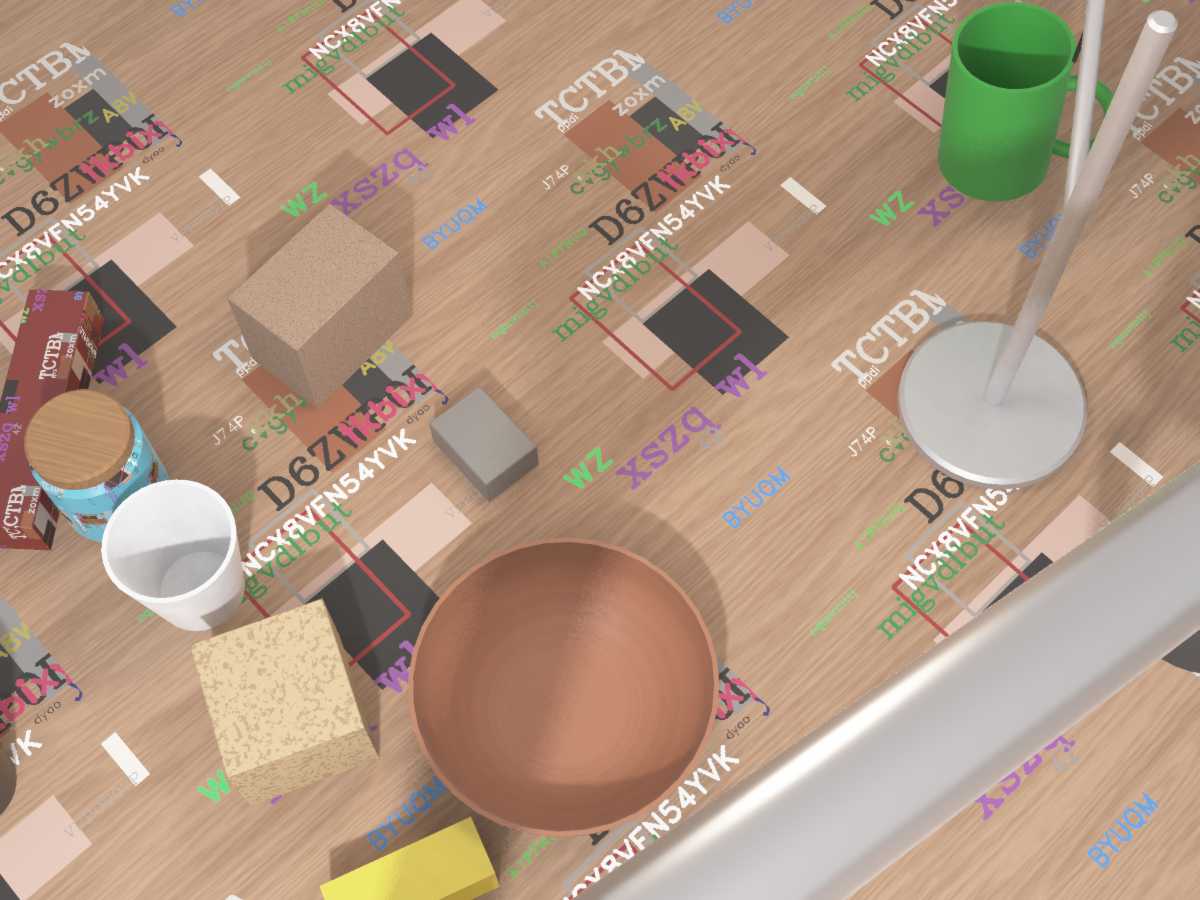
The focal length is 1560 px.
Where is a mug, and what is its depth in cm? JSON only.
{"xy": [1004, 123], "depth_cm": 100.4}
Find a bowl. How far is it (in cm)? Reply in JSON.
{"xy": [563, 687], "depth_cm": 100.5}
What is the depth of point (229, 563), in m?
0.964
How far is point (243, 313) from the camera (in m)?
1.049
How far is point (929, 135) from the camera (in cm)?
120.6
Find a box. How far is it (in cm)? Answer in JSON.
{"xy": [31, 381], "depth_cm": 107.2}
